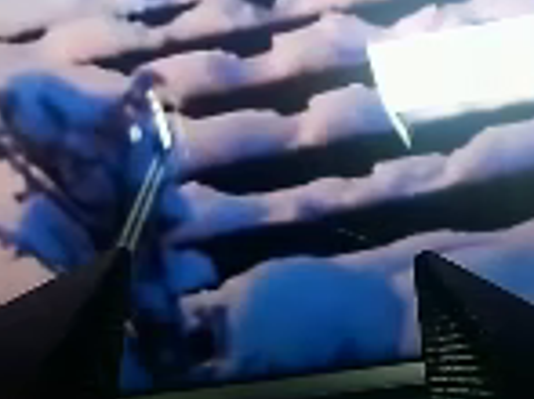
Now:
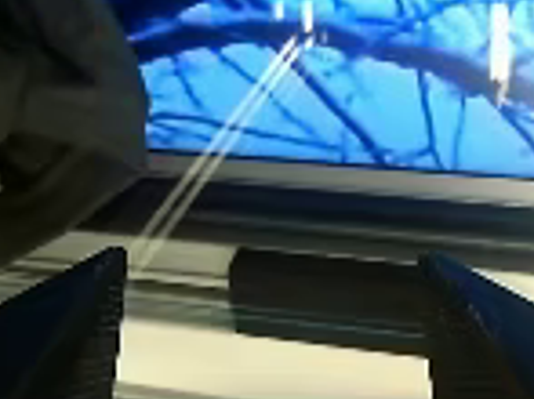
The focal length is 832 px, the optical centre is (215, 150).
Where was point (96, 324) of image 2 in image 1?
on the gripper
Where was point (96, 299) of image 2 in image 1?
on the gripper
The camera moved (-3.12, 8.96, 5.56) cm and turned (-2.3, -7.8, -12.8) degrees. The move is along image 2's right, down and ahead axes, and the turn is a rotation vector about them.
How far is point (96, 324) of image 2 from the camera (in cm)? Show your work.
Match in image 1: it moves with the camera, so can't triangulate
Depth ≈ 15.0 cm
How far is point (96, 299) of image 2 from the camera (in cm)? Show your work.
Match in image 1: it moves with the camera, so can't triangulate
Depth ≈ 14.7 cm
